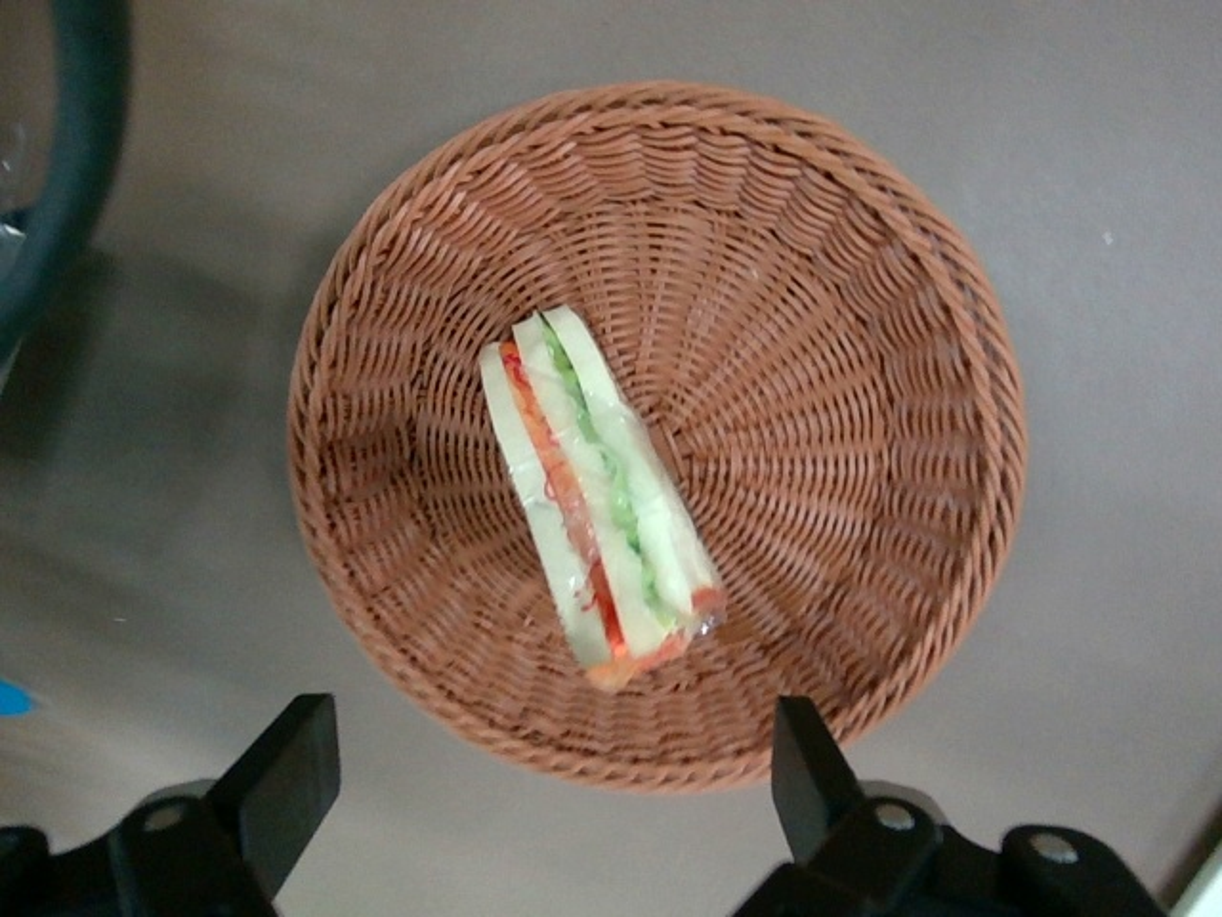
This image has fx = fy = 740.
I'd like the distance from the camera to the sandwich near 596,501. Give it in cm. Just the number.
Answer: 25.7
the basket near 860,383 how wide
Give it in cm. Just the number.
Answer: 28.9
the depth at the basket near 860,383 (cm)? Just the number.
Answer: 31.6
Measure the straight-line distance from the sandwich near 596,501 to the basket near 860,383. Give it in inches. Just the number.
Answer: 5.3
